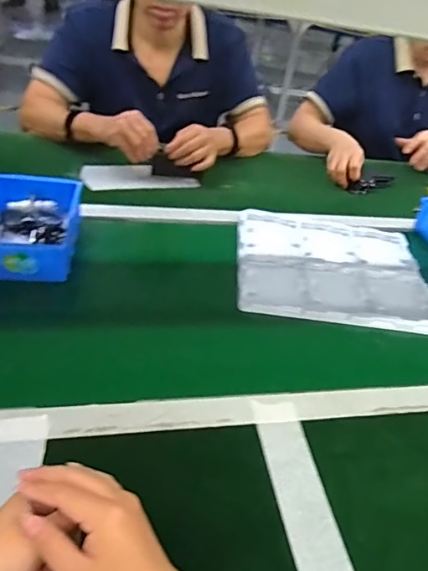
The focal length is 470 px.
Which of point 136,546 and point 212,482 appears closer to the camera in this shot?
point 136,546

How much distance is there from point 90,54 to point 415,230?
809 mm

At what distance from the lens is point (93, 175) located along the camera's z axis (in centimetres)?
95.5

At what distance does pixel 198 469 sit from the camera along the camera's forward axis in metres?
0.457

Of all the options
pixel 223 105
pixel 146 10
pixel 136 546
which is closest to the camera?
pixel 136 546

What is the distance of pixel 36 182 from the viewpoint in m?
0.780

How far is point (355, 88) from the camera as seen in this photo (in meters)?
1.229

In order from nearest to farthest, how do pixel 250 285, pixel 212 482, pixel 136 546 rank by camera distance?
pixel 136 546 < pixel 212 482 < pixel 250 285

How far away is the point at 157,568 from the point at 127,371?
333mm

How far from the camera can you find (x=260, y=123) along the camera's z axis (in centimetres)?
114.9

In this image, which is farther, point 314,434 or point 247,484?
point 314,434

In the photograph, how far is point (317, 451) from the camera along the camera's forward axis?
1.622ft

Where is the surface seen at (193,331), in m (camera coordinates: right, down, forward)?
(-0.027, 0.070, 0.660)

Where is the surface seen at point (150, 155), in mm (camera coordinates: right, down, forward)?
(-121, -248, 957)

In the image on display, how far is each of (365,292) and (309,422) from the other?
0.989 ft

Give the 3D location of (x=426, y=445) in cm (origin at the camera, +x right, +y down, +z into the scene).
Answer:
(24.6, 18.6, 50.7)

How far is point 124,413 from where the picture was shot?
0.504 m

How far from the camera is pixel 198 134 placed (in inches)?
37.55

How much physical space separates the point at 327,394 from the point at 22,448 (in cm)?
34.8

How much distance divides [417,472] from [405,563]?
10.5cm

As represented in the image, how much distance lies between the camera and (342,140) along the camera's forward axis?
107.6 centimetres

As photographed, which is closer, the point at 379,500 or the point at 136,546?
the point at 136,546

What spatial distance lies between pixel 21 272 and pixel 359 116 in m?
0.955
